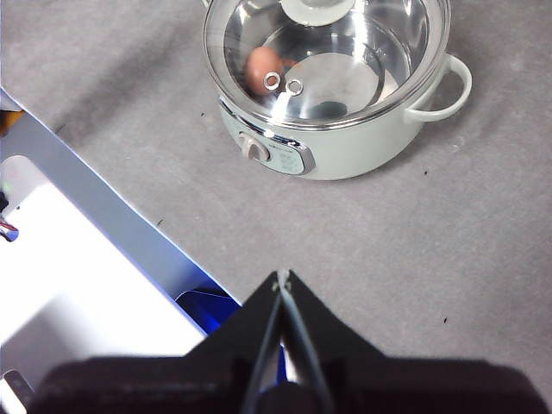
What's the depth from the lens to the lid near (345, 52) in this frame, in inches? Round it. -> 19 in.
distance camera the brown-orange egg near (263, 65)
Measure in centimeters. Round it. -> 43 cm.
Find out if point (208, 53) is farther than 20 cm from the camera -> Yes.
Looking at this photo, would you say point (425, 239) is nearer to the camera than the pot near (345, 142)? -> No.
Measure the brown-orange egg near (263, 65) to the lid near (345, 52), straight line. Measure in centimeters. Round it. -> 12 cm.
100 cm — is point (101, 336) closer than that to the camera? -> Yes.
